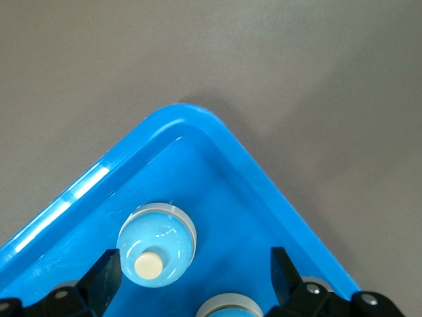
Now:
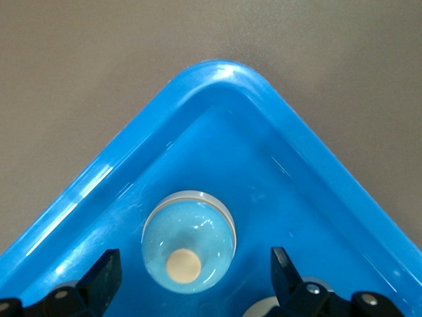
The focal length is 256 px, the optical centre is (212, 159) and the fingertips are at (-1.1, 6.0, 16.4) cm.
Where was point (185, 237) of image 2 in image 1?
[152, 242]
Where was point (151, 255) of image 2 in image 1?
[124, 255]
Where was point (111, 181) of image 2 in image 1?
[98, 190]
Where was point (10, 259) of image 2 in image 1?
[2, 256]
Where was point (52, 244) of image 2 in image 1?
[41, 243]
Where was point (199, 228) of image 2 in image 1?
[164, 235]
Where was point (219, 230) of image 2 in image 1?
[181, 237]
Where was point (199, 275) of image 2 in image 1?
[161, 273]
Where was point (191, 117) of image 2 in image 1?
[165, 143]
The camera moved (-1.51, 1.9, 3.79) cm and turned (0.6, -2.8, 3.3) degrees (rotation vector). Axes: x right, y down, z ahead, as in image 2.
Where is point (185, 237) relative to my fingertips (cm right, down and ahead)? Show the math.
Same point in image 1: (152, 242)
Lens distortion: small
Corrected for the turn = (152, 242) rotated by (-0.6, 2.8, -3.3) degrees = (170, 247)
Parallax in x = 170 − 185 = -15 px
Pixels from centre = 170 − 212 = -42 px
Depth = (focal length × move right − pixels from centre × move ahead) / parallax = (256 × (-1.51) − (-42) × 3.79) / (-15) = (-386.56 − (-159.18)) / (-15) = -227.38 / (-15) = 15.2 cm
Right of the camera = (x − centre x) × depth / focal length = (185 − 212) × 15.2 / 256 = -1.6 cm
Down from the camera = (y − centre y) × depth / focal length = (237 − 159) × 15.2 / 256 = 4.6 cm
From the fingertips = (right, down, depth) − fingertips = (-1.6, 4.6, 15.2) − (-1.1, 6.0, 16.4) = (-0.5, -1.4, -1.2) cm
If I closed now, would that point be between the fingertips? maybe
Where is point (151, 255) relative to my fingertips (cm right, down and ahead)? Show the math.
Same point in image 1: (124, 255)
Lens distortion: small
Corrected for the turn = (124, 255) rotated by (-0.6, 2.8, -3.3) degrees = (143, 261)
Parallax in x = 143 − 151 = -8 px, too small to triangulate
Depth by eye ≈ 15.5 cm
Right of the camera = (x − centre x) × depth / focal length = (151 − 212) × 15.5 / 256 = -3.7 cm
Down from the camera = (y − centre y) × depth / focal length = (255 − 159) × 15.5 / 256 = 5.8 cm
From the fingertips = (right, down, depth) − fingertips = (-3.7, 5.8, 15.5) − (-1.1, 6.0, 16.4) = (-2.6, -0.2, -0.9) cm
If I closed now, would that point be between the fingertips? maybe
